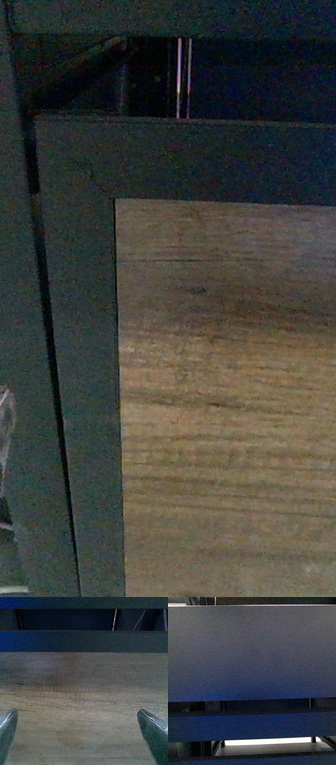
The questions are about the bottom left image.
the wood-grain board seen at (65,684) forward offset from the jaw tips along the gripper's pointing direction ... 5.5 in
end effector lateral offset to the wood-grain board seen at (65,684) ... 0.3 in left
